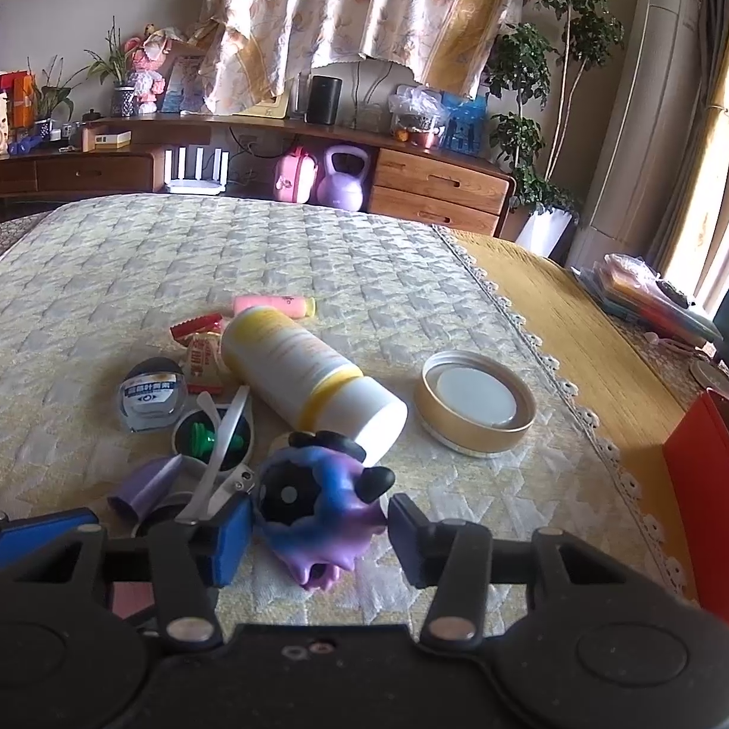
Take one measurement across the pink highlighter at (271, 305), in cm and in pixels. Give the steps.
Actual size ≈ 6.1 cm
Endpoints: (233, 305), (315, 307)
Apparent size = √((315 - 233)² + (307 - 305)²) = 82 px
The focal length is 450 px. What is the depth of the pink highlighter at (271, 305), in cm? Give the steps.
Distance = focal length · actual size / apparent size = 450 · 6.1 / 82 = 33.5 cm
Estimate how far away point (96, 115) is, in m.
1.453
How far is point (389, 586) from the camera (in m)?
0.177
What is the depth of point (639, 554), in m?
0.201
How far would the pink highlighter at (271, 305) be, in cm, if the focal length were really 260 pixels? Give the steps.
Distance = focal length · actual size / apparent size = 260 · 6.1 / 82 = 19.3 cm
